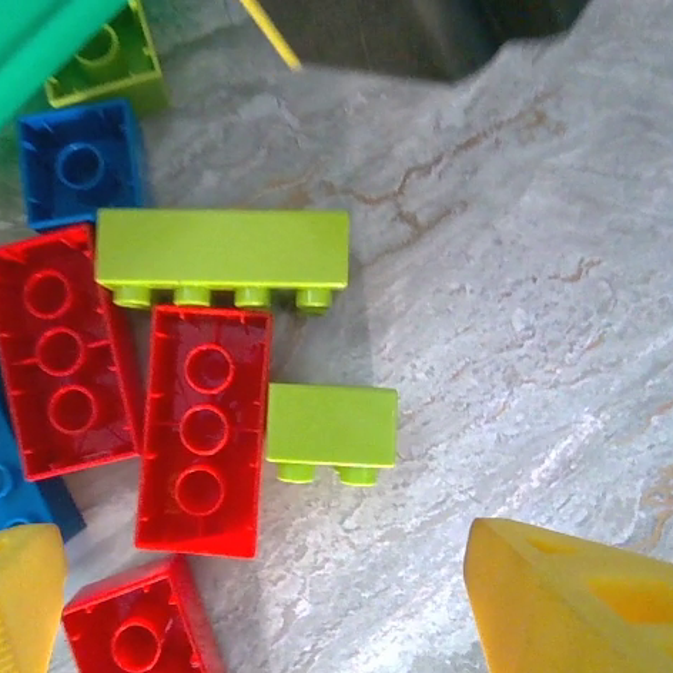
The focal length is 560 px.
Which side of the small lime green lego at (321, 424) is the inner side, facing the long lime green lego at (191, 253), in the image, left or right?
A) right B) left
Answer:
B
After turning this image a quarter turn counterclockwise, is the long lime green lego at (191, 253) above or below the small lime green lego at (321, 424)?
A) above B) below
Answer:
B
